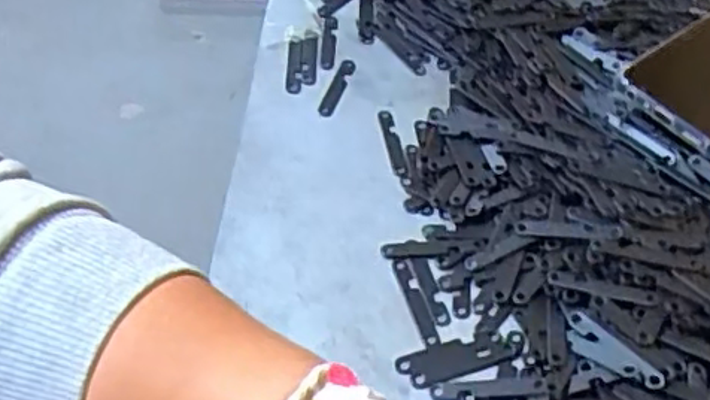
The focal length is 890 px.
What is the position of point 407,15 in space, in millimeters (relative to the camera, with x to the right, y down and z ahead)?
(35, -121, 579)

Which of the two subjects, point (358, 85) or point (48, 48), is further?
point (48, 48)

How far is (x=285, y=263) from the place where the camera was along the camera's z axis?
43.8cm

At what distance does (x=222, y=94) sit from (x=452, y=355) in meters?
1.430

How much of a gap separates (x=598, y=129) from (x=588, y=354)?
0.148 meters

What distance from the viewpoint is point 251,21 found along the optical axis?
181.6 cm

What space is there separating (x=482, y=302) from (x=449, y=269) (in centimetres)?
2.4

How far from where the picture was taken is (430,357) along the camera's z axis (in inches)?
15.96

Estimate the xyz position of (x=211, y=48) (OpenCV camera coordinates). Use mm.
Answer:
(-294, -310, 1819)

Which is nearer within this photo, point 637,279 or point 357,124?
point 637,279

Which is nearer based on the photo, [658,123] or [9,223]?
[9,223]

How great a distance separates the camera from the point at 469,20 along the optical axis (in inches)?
22.30

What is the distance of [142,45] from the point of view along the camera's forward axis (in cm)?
185.7

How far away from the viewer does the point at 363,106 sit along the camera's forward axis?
522 millimetres

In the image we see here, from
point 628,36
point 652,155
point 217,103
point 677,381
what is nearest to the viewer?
point 677,381

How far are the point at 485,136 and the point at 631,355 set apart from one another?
0.153 meters

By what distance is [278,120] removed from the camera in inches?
20.02

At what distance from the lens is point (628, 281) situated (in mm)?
418

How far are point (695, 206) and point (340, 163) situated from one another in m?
0.187

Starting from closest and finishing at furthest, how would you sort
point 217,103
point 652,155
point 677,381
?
point 677,381, point 652,155, point 217,103

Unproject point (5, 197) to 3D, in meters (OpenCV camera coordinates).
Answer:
(-0.129, -0.001, 0.329)

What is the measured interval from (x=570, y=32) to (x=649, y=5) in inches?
2.13

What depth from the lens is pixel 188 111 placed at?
1.755 meters
